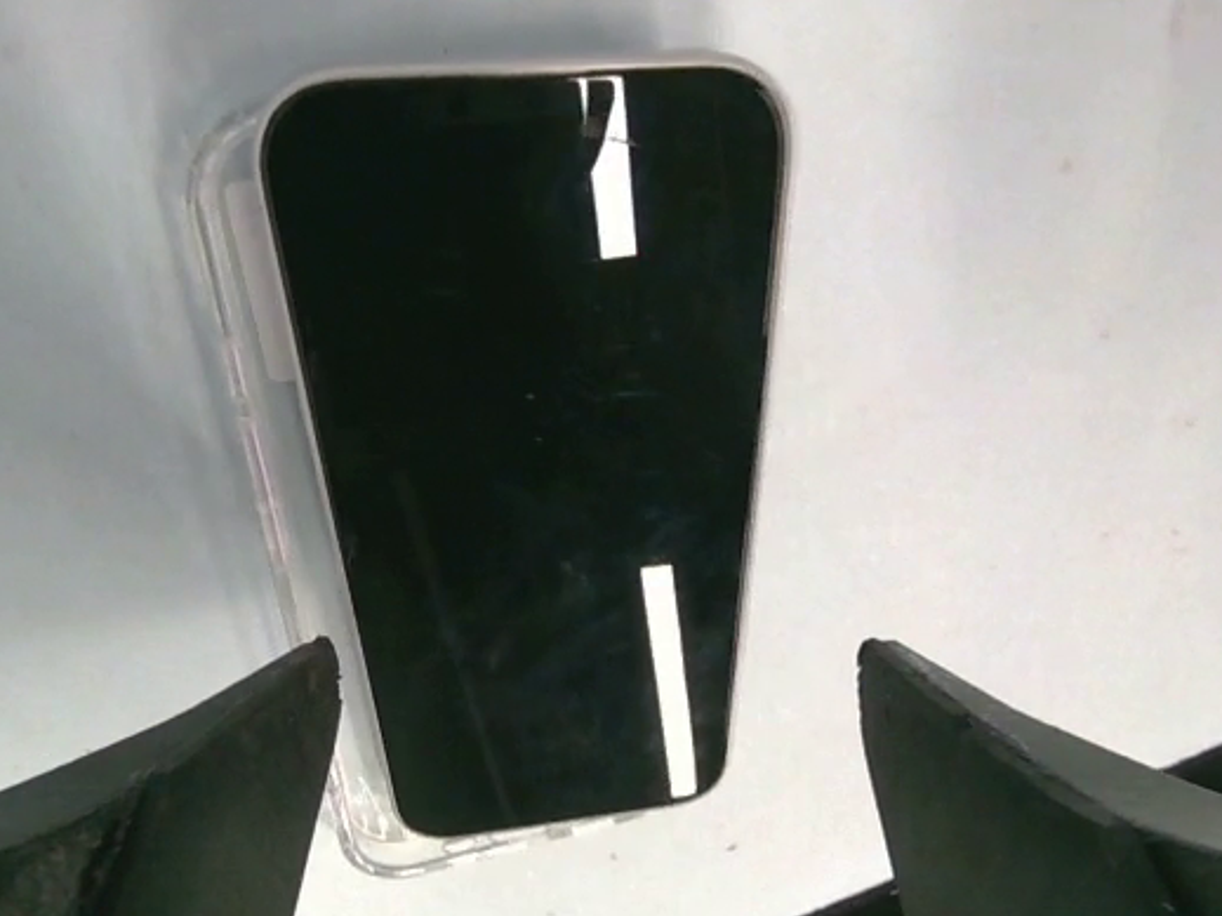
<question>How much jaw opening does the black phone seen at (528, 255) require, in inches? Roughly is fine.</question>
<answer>~3 inches.</answer>
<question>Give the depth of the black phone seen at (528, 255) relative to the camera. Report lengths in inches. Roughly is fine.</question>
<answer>~5 inches.</answer>
